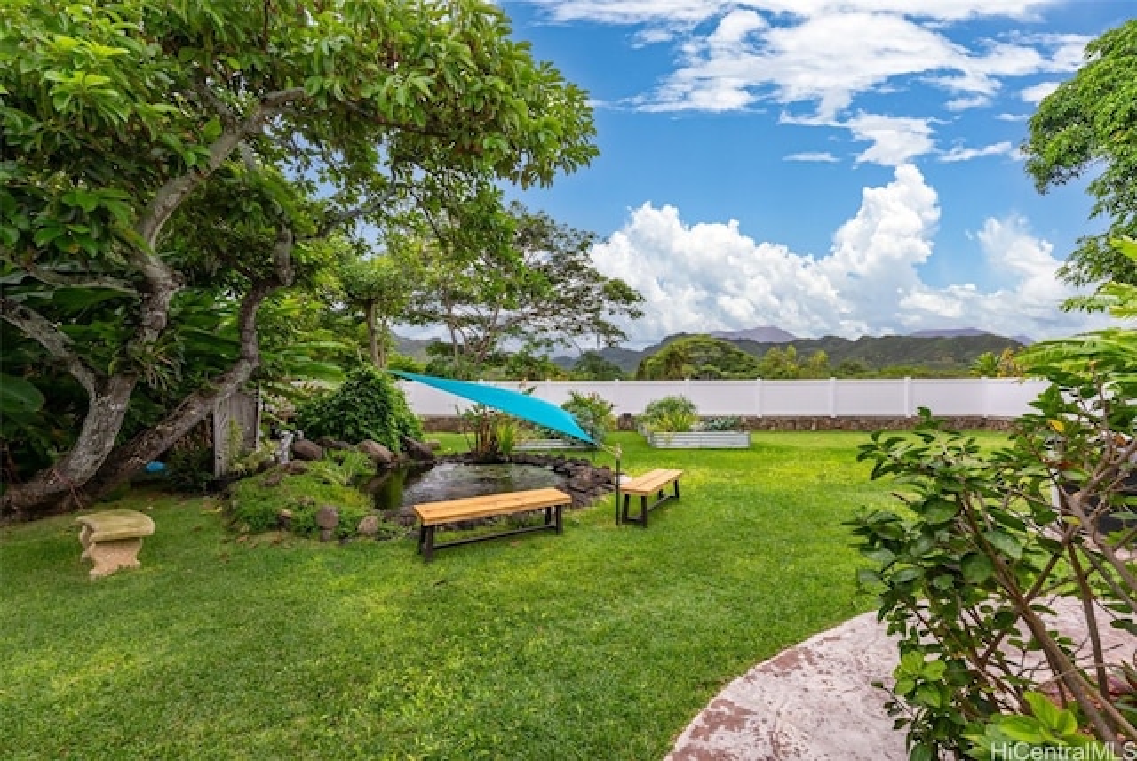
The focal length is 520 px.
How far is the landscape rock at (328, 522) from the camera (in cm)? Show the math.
Edges: (326, 504), (326, 540)
Physical size ≈ 34.9 cm
Size in the image = 540 − 504 = 36 px
Depth = focal length × physical size / size in the image = 520 × 34.9 / 36 = 504.1 cm
